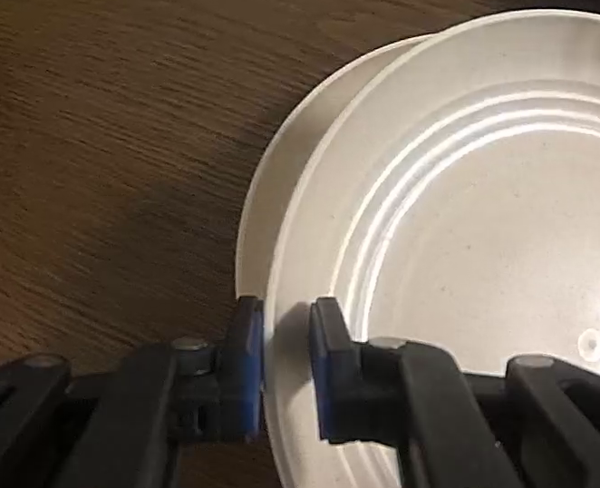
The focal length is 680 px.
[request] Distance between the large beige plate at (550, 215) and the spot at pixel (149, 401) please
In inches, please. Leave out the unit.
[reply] 6.1
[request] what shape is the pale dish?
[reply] it's round, with raised rings around its middle.
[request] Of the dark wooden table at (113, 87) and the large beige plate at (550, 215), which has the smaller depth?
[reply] large beige plate
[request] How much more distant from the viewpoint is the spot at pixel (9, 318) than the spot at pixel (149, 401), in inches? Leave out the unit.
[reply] 6.4
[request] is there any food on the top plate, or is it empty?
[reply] the part of it in view is empty.
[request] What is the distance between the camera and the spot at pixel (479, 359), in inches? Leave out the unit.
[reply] 7.4
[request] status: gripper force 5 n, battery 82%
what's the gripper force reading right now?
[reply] 5 n
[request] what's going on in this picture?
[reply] a dark gripper has its two fingers on either side of the rim of a pale plate, with another plate under it on a dark wood-grain surface.
